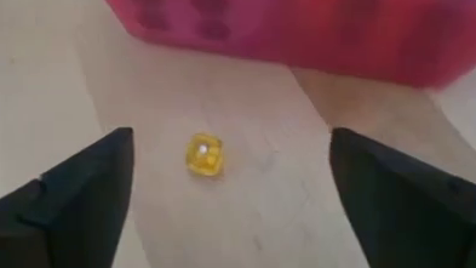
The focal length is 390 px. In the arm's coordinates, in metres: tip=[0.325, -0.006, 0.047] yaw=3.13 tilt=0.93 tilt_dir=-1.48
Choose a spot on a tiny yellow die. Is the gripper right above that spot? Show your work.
Tiny yellow die: pixel (202, 154)
Where the gripper would land: (246, 206)
Error right in the image ≈ -0.017 m
Error up in the image ≈ 0.020 m
Image right, in the arm's axes = (cos(yaw), sin(yaw)) = (cos(3.13), sin(3.13)) = (-1.000, 0.012)
Image up, in the arm's axes = (-sin(yaw), cos(yaw)) = (-0.012, -1.000)
Move = error right × image right + error up × image up = -0.017 × (-1.000, 0.012) + 0.020 × (-0.012, -1.000) = (0.017, -0.020) m
Goal = tip + move = (0.325, -0.006) + (0.017, -0.020) = (0.342, -0.026) m
Distance to move = √(0.017² + (-0.020)²) = 0.026 m
Lined up (within 0.02 m)? 0.026 ≥ 0.02, so no
